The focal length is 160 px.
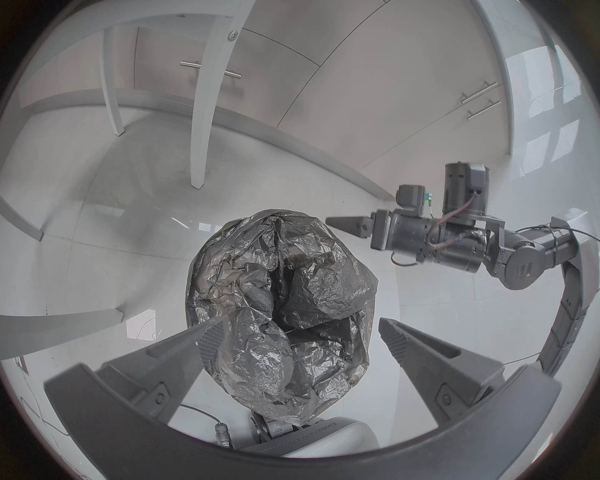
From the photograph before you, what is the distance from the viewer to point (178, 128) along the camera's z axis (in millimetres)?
371

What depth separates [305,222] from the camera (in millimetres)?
182

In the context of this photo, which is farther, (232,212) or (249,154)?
(249,154)

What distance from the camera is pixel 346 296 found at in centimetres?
17.7

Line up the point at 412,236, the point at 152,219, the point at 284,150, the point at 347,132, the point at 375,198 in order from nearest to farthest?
the point at 412,236
the point at 152,219
the point at 347,132
the point at 284,150
the point at 375,198

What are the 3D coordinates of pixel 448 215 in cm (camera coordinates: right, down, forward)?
(17.1, -2.9, 14.4)

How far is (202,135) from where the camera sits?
9.19 inches

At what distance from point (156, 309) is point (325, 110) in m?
0.656

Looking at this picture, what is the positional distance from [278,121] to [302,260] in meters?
0.452

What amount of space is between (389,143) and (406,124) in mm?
93

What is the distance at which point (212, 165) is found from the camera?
0.416 metres

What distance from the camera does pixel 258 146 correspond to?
529mm

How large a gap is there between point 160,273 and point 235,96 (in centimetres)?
47.9

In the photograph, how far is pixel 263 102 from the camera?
0.353 metres

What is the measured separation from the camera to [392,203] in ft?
2.926

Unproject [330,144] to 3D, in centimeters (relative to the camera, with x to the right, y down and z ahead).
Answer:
(10.4, -33.4, 50.8)

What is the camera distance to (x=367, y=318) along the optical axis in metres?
0.232

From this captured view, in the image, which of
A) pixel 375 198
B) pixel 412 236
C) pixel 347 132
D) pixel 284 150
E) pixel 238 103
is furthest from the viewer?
pixel 375 198

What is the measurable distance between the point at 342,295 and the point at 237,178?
0.442 metres

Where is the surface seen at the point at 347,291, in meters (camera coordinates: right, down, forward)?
(0.055, 0.058, 0.177)

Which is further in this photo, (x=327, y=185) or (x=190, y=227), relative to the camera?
(x=327, y=185)

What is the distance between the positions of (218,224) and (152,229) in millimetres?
165

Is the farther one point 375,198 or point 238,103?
point 375,198
